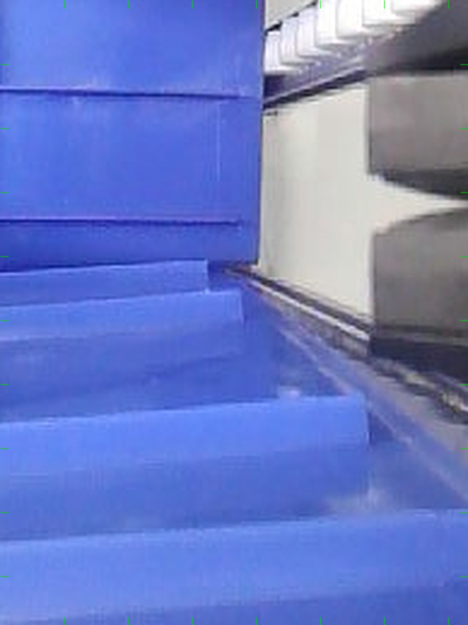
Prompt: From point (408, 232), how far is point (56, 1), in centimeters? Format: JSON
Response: {"result_cm": 54.1}

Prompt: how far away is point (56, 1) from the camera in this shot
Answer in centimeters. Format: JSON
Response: {"result_cm": 60.7}

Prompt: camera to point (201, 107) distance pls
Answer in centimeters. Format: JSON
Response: {"result_cm": 63.6}

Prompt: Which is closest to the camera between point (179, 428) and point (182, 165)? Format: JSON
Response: {"result": "point (179, 428)"}

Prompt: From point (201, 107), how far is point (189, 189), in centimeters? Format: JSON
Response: {"result_cm": 4.5}

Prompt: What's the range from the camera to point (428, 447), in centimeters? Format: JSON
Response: {"result_cm": 28.7}

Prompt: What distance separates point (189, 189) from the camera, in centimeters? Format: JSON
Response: {"result_cm": 64.1}

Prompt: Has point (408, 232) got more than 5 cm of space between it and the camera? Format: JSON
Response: {"result": true}

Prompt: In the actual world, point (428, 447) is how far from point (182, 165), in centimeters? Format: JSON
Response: {"result_cm": 37.6}

